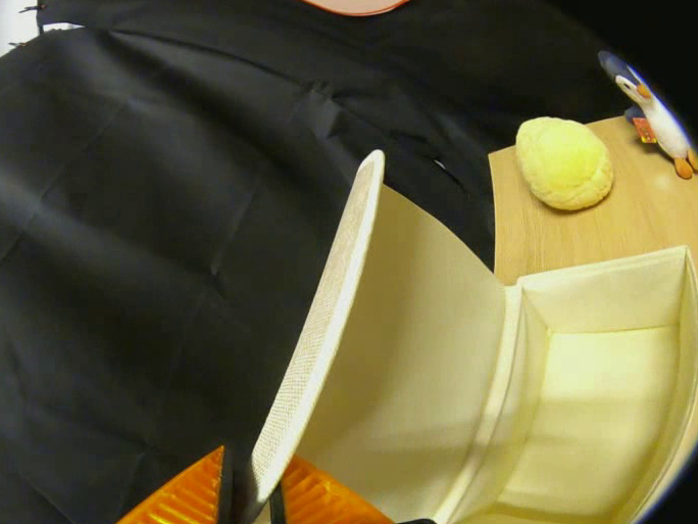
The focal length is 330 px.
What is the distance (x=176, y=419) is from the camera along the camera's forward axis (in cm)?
44.5

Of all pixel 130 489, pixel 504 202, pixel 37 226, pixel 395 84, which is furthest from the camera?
pixel 395 84

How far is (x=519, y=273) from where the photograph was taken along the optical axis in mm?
517

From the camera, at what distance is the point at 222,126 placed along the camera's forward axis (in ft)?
2.225

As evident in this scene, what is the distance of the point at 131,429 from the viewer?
392 millimetres

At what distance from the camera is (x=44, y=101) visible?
0.440 meters

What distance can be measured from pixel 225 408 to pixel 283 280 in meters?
0.303

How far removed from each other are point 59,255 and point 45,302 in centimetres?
9.8

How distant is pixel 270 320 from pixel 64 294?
15.03 inches

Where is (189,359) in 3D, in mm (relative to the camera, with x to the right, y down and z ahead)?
(-265, 186, 494)

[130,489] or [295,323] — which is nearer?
[130,489]

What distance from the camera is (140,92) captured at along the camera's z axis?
0.577 m

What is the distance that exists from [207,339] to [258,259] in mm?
204

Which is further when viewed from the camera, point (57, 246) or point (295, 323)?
point (295, 323)

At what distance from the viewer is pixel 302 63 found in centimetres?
72.0

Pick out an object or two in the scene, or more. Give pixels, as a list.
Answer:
- cream storage box (689, 340)
- yellow round plush (563, 163)
- small penguin toy (653, 115)
- light wooden table (643, 223)

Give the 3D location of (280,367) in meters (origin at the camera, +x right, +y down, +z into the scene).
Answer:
(-0.124, 0.226, 0.592)

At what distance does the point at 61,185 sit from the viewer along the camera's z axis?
0.440m
